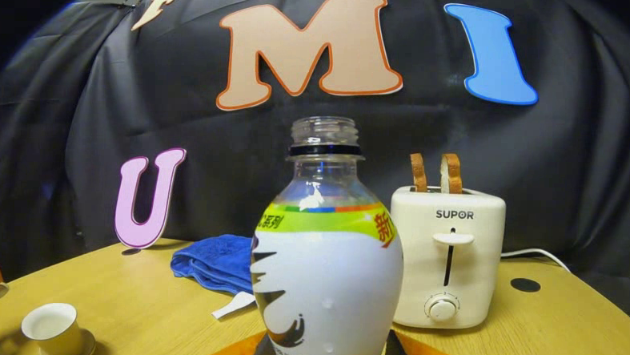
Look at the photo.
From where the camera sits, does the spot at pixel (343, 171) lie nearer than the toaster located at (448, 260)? yes
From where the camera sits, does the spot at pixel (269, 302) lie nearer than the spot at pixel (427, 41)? yes
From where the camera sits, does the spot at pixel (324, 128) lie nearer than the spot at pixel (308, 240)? no
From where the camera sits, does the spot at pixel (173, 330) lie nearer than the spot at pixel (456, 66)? yes
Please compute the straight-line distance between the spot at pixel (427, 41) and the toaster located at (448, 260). 52.9 cm
